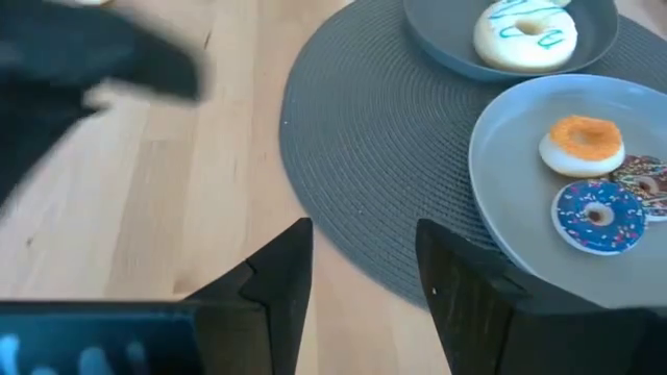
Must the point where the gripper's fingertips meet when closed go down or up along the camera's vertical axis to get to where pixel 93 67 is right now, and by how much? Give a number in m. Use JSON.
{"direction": "up", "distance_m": 0.051}

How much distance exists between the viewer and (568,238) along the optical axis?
0.212m

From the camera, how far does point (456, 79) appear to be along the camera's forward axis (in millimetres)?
303

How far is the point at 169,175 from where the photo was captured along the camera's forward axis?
26.7 cm

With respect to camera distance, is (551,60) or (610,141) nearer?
(610,141)

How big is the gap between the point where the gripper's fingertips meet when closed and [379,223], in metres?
0.132

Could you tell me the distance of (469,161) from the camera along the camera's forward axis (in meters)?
0.232

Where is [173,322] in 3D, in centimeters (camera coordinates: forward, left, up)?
(3.4, 1.6, -1.4)

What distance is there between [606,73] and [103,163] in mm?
439

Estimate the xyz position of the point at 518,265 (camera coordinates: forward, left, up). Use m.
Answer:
(0.211, -0.116, -0.049)

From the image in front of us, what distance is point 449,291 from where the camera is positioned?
8.3 cm

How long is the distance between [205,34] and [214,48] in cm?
2.5

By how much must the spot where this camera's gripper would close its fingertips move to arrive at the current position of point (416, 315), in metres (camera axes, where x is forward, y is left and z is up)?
(0.099, -0.041, -0.061)

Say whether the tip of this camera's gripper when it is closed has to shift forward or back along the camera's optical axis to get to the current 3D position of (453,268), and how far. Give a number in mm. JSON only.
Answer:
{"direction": "back", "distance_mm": 28}

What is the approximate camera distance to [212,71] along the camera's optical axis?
324 mm

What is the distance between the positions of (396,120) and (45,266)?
0.281m

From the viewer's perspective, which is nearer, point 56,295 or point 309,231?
point 309,231

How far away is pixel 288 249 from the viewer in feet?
0.271

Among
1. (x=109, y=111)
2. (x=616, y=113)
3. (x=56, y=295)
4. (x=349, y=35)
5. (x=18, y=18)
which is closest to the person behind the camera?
(x=18, y=18)

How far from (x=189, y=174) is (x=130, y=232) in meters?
0.059

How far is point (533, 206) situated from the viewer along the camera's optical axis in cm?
23.7

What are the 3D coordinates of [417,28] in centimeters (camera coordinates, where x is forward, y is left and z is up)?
(30.6, -7.6, 14.3)

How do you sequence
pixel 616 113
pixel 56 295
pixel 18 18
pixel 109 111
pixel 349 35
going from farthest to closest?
1. pixel 349 35
2. pixel 109 111
3. pixel 616 113
4. pixel 56 295
5. pixel 18 18

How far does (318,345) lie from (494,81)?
250 mm

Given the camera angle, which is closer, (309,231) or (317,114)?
(309,231)

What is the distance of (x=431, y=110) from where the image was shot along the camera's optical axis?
0.939ft

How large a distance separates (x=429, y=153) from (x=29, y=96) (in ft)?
0.769
